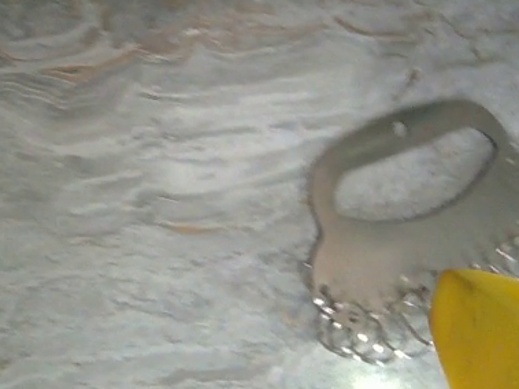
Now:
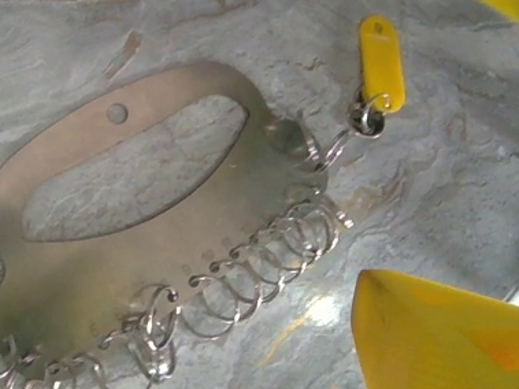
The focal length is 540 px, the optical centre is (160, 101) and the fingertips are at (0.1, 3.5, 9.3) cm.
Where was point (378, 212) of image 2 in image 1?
out of view
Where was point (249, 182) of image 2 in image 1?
[496, 203]
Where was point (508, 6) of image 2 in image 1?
out of view
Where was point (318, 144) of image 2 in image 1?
out of view
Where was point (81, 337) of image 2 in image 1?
[373, 298]
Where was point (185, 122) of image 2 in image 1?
[448, 145]
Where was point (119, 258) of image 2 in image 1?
[400, 243]
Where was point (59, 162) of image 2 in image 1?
[359, 159]
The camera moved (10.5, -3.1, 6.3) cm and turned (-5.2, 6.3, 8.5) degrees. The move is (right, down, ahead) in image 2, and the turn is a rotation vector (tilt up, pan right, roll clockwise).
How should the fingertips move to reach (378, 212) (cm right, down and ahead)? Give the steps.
In image 1: out of view, so can't triangulate
Depth by eye ≈ 24.4 cm
Right of the camera ≈ 10.0 cm
Down from the camera ≈ 5.1 cm
From the fingertips = (right, down, depth) − fingertips = (10.0, 5.1, 24.4) − (0.1, 3.5, 9.3) = (9.9, 1.6, 15.1) cm
Is that point where the fingertips would close? no
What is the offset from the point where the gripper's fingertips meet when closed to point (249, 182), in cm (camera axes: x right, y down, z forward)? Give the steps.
In image 1: (496, 203)
Lens distortion: small
Without the rotation = (496, 203) rotated by (5.2, -6.3, -8.5) degrees = (423, 106)
Disparity in x = 423 − 249 = 174 px
Pixels from centre = 423 − 160 = 263 px
Depth = (focal length × move right − pixels from centre × move ahead) ÷ disparity = (540 × 10.5 − 263 × 6.3) ÷ 174 = (5670 − 1656.9) ÷ 174 = 4013.1 ÷ 174 = 23.1 cm
Right of the camera = (x − centre x) × depth ÷ focal length = (249 − 160) × 23.1 ÷ 540 = 3.8 cm
Down from the camera = (y − centre y) × depth ÷ focal length = (182 − 101) × 23.1 ÷ 540 = 3.5 cm
From the fingertips = (right, down, depth) − fingertips = (3.8, 3.5, 23.1) − (0.1, 3.5, 9.3) = (3.7, 0.0, 13.8) cm
Is that point where the fingertips would close? no
